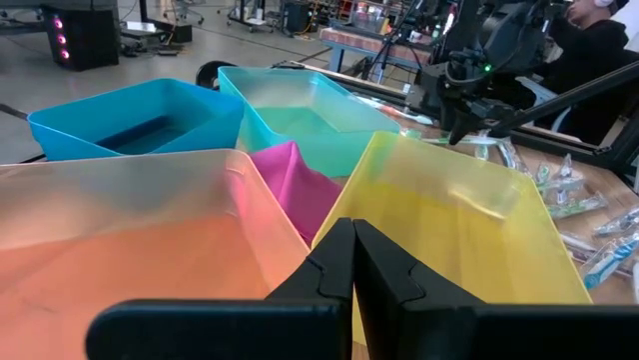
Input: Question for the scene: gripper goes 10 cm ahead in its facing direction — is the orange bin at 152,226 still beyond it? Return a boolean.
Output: True
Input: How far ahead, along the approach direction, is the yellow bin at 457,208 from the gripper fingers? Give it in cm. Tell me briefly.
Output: About 32.3 cm.
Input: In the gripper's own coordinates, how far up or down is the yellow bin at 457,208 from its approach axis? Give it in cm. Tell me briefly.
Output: Move 13.5 cm down.
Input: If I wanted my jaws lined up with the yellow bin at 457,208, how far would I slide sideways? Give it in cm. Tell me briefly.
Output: My estimate is 18.3 cm right.
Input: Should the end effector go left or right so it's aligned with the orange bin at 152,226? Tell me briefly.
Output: My answer: left.
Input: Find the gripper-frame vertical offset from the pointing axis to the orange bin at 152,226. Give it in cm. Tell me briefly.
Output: It's 9.5 cm down in the gripper's frame.
